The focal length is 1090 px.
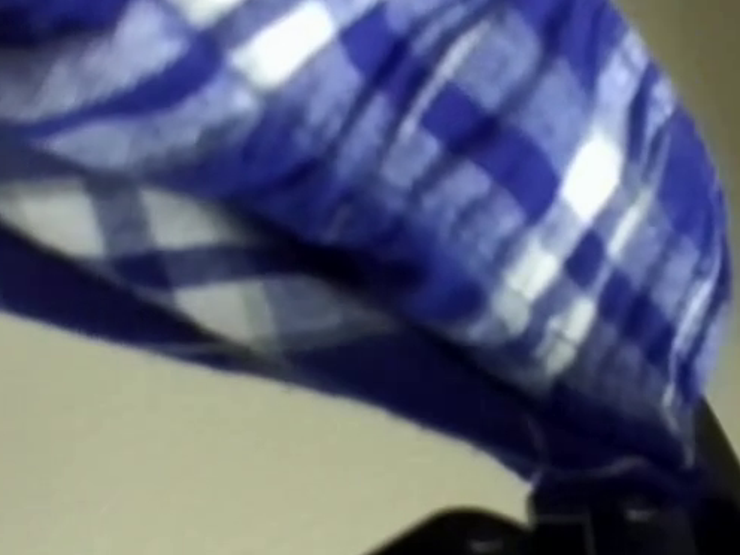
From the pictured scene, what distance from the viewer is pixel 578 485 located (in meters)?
0.136

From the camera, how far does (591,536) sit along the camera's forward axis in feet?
0.396

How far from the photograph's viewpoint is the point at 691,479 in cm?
13.4

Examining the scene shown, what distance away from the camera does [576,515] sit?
128mm

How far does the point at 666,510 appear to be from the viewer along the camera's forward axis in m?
0.125
